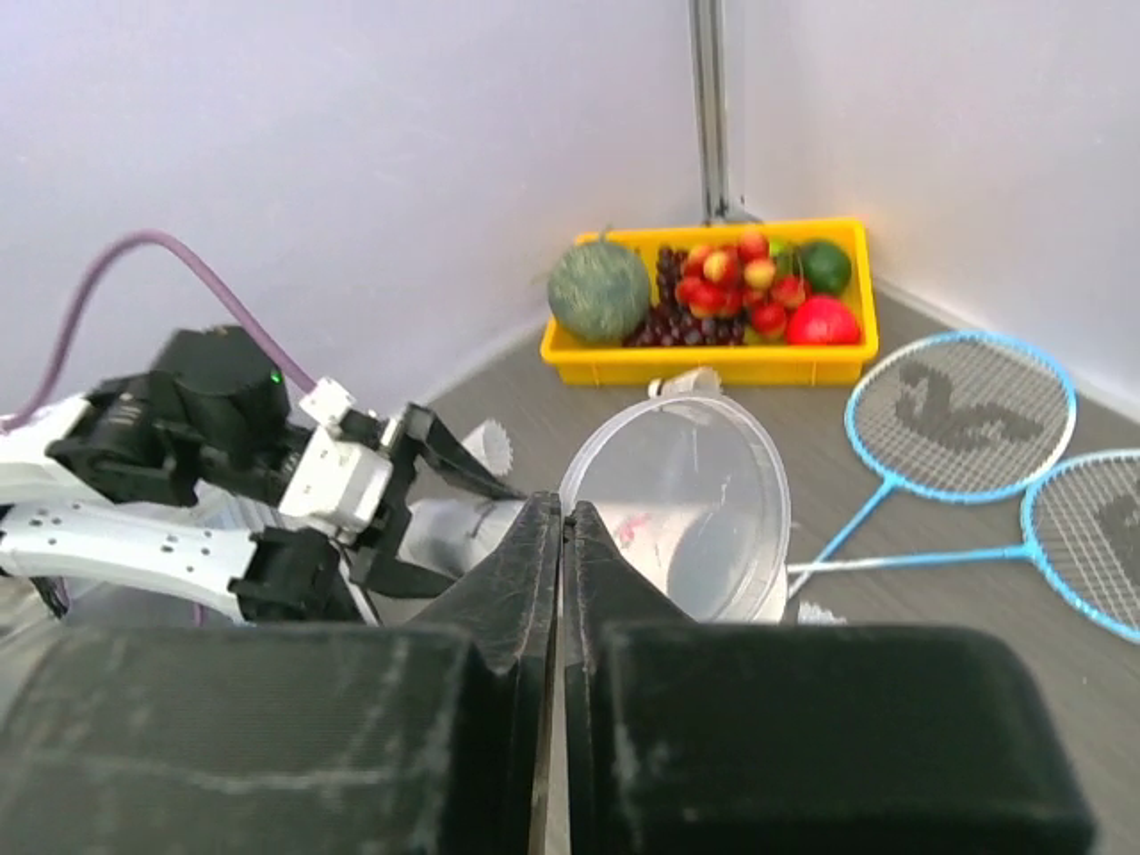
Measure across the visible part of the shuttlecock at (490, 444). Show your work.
Actual span ≈ 5.7 cm
Opposite edges: (475, 429), (509, 463)
Span in pixels = sqrt((509 - 475)^2 + (463 - 429)^2) = 48 px
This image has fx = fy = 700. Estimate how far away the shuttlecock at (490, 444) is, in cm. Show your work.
Distance = focal length * actual span / span in pixels = 700 * 5.7 / 48 = 83.1 cm
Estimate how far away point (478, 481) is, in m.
0.469
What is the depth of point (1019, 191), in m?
0.684
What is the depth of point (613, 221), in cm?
100.3
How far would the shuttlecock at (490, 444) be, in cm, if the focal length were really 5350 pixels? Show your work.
Distance = focal length * actual span / span in pixels = 5350 * 5.7 / 48 = 635.3 cm
